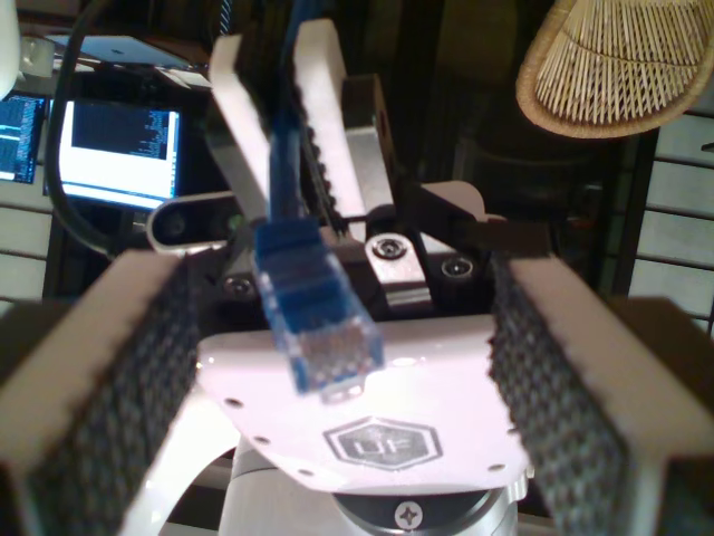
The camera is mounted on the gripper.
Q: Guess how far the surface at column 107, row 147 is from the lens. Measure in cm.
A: 209.3 centimeters
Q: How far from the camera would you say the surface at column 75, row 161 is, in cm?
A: 212.1 centimeters
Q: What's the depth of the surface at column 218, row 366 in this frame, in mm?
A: 134 millimeters
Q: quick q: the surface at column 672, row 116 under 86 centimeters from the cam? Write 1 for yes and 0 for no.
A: 0
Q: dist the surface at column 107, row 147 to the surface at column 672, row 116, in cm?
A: 174.2 centimeters
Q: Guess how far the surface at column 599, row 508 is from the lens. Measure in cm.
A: 6.7 centimeters
